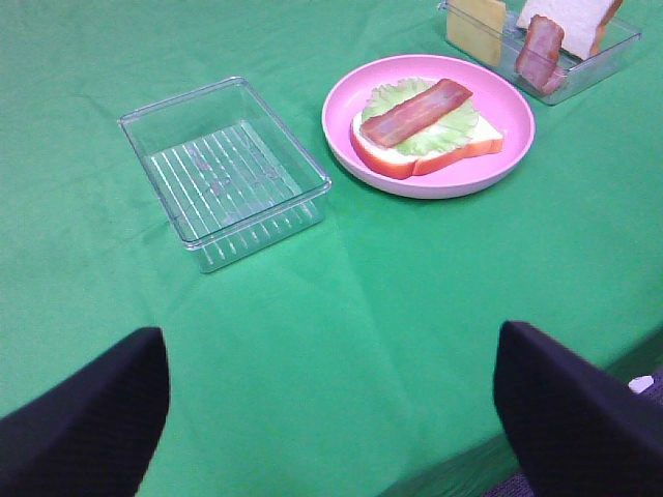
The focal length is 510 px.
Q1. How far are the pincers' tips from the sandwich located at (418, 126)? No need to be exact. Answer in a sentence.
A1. From the end effector fingertips to the sandwich located at (418, 126) it is 42 cm.

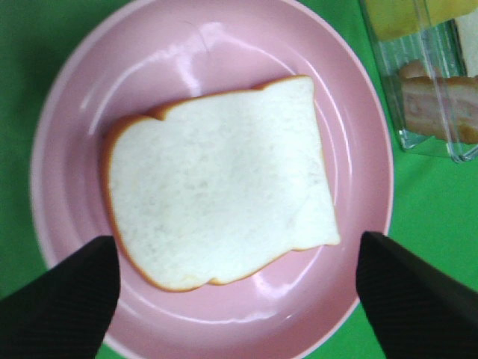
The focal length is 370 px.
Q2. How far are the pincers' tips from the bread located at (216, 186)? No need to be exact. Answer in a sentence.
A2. From the end effector fingertips to the bread located at (216, 186) it is 7 cm.

